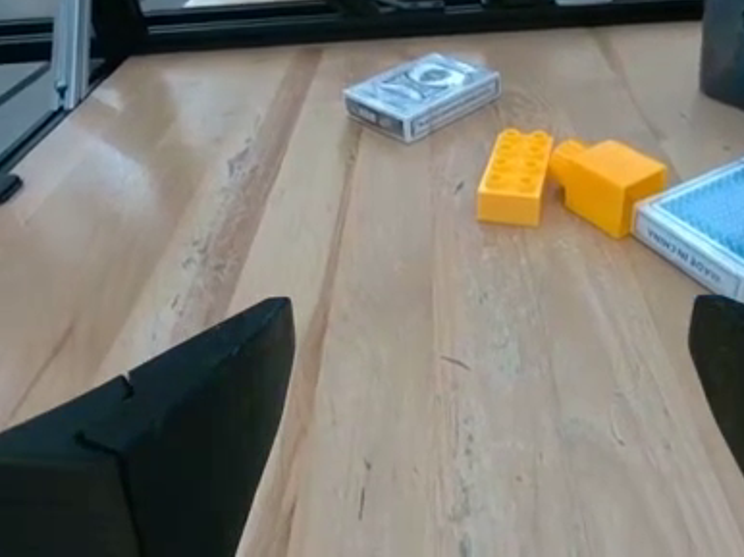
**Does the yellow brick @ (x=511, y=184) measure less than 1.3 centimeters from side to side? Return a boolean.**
False

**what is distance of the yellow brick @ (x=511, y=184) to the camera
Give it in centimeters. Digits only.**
32.2

